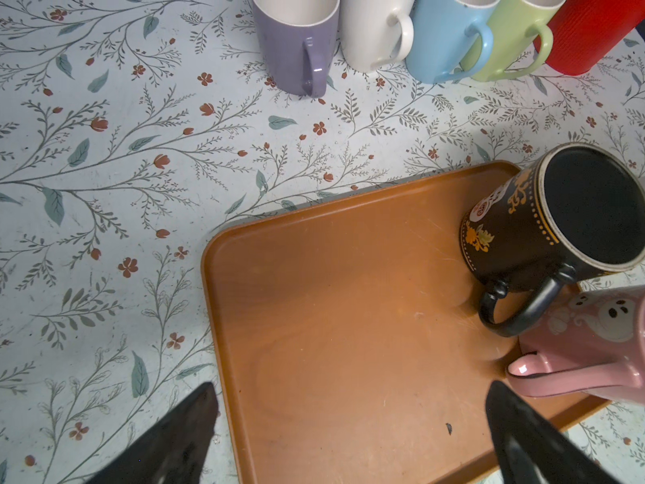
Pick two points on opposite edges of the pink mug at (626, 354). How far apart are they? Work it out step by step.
Physical size ≈ 8.2 cm
Edge pixels: (621, 400), (636, 286)
Size in pixels = sqrt((636 - 621)^2 + (400 - 286)^2) = 115 px
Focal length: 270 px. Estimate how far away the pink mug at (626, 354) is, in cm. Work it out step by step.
Depth = focal length * physical size / size in pixels = 270 * 8.2 / 115 = 19.3 cm
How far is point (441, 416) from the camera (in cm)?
25.7
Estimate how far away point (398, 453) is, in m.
0.243
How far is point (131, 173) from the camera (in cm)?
27.5
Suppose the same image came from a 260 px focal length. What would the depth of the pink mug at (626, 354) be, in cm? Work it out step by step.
Depth = focal length * physical size / size in pixels = 260 * 8.2 / 115 = 18.5 cm
